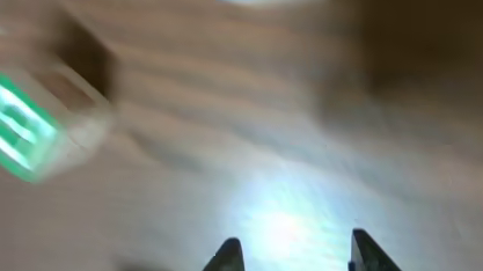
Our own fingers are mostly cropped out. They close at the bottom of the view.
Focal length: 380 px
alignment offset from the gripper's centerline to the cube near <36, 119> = left: 8.5 cm and up: 2.1 cm
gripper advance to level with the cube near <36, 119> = 4.4 cm
